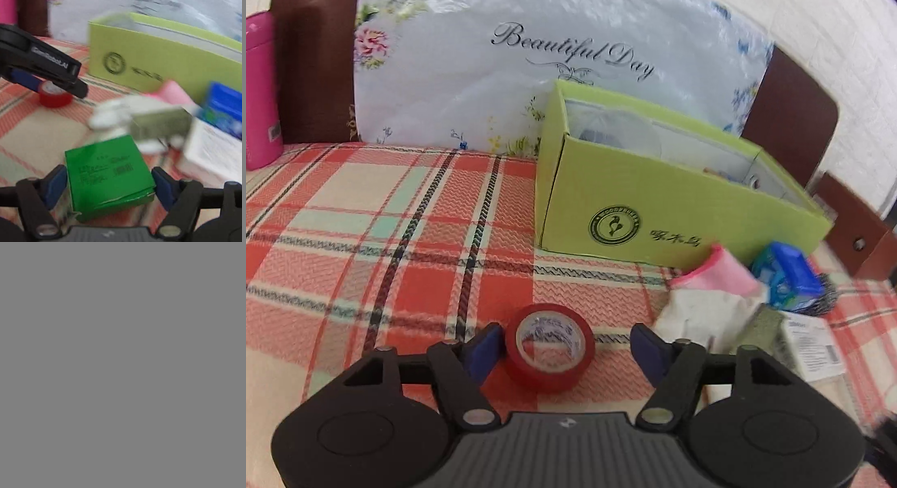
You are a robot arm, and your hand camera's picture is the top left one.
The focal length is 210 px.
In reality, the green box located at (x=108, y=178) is two inches wide.
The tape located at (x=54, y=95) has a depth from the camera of nine inches.
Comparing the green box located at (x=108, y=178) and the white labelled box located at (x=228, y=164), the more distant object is the white labelled box.
